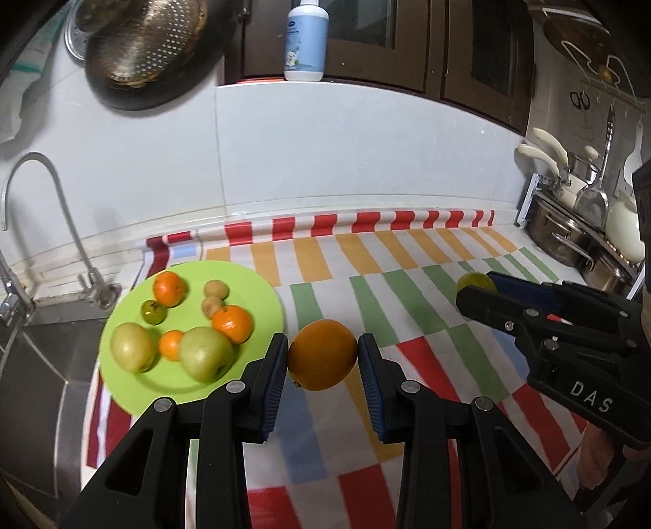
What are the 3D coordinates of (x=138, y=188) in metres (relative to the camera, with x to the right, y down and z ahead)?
(-0.284, -0.136, 0.290)

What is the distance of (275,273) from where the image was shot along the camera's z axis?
331 mm

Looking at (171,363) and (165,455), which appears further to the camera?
(171,363)

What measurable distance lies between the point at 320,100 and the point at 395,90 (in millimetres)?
175

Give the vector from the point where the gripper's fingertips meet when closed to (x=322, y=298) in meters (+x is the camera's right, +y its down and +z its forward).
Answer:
(0.000, -0.008, 0.169)

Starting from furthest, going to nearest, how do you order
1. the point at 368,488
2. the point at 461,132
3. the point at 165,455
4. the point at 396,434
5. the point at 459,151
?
1. the point at 459,151
2. the point at 461,132
3. the point at 368,488
4. the point at 396,434
5. the point at 165,455

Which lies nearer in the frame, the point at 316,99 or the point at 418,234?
the point at 316,99

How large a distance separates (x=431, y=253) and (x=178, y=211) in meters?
0.419

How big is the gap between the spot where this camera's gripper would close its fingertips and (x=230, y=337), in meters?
0.123

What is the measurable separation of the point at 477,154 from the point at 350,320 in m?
0.442

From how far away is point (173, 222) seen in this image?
34.4cm

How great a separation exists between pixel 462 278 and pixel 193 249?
373 mm

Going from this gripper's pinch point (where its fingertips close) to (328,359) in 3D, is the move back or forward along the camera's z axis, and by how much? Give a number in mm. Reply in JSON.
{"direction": "back", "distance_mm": 22}

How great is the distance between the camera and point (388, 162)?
38.1 cm

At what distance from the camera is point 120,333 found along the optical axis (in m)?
0.175

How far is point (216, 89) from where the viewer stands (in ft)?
0.796

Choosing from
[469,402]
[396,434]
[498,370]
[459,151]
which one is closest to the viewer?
[396,434]

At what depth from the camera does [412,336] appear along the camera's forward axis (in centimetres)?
25.8

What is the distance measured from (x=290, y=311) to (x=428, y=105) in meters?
0.396

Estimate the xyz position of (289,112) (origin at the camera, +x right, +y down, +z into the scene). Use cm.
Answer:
(-4.5, -22.9, 29.4)

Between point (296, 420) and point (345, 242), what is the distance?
11.22 inches

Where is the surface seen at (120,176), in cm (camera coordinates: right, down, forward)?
(-30.9, -15.3, 26.7)

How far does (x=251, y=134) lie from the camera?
301 mm

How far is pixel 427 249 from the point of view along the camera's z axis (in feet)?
1.315

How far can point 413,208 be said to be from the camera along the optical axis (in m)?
0.431

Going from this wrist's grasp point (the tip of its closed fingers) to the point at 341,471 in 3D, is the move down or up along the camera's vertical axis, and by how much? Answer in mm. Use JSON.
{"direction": "down", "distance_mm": 115}

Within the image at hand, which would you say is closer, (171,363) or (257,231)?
(171,363)
